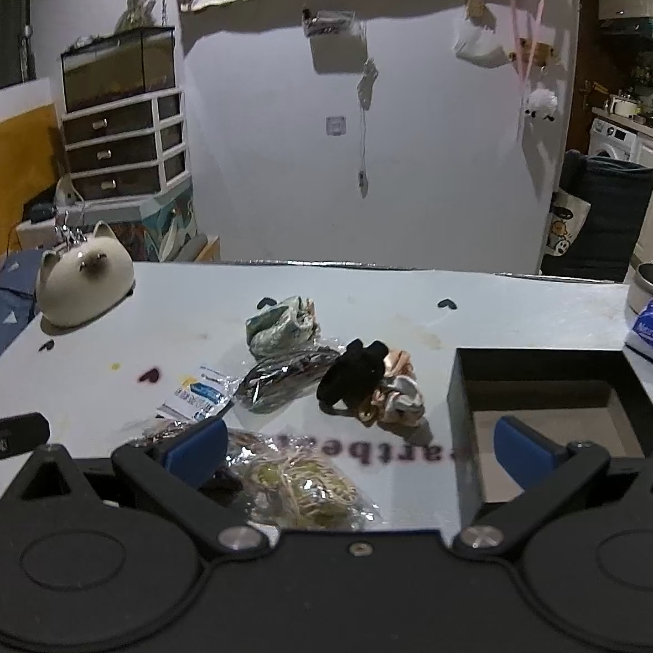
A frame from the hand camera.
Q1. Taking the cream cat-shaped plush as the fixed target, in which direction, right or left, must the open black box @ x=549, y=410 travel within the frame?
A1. left

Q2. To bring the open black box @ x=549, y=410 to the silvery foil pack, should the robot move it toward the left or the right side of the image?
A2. left

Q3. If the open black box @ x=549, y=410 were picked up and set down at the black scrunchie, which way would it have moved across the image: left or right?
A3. left

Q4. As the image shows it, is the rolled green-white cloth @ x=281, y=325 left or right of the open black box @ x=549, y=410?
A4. left

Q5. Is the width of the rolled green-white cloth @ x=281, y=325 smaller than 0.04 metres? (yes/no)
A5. no

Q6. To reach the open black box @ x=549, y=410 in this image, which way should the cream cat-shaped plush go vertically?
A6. down

